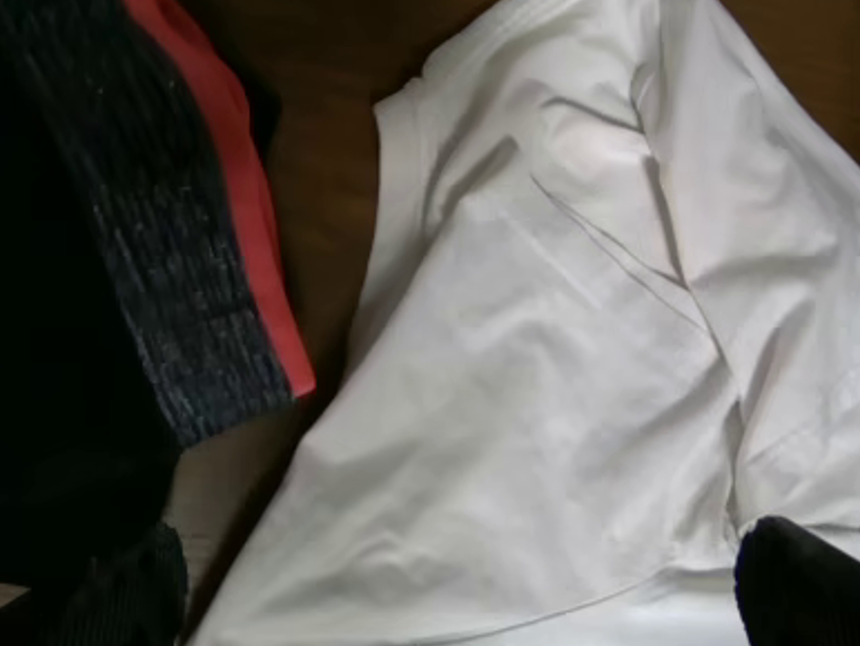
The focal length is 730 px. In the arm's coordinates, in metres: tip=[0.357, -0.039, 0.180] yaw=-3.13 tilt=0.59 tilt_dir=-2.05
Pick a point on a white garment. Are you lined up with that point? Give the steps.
White garment: pixel (633, 382)
Going straight down, the gripper lands at: (320, 421)
Offset right in the image ≈ 0.135 m
Offset up in the image ≈ 0.011 m
Image right, in the arm's axes = (cos(yaw), sin(yaw)) = (cos(-3.13), sin(-3.13)) = (-1.000, -0.012)
Image up, in the arm's axes = (-sin(yaw), cos(yaw)) = (0.012, -1.000)
Move = offset right · image right + offset up · image up = 0.135 · (-1.000, -0.012) + 0.011 · (0.012, -1.000) = (-0.135, -0.013) m
New position = tip + move = (0.357, -0.039) + (-0.135, -0.013) = (0.222, -0.052) m
Distance to move = √((-0.135)² + (-0.013)²) = 0.136 m
Lined up (within 0.02 m)? 0.136 ≥ 0.02, so no
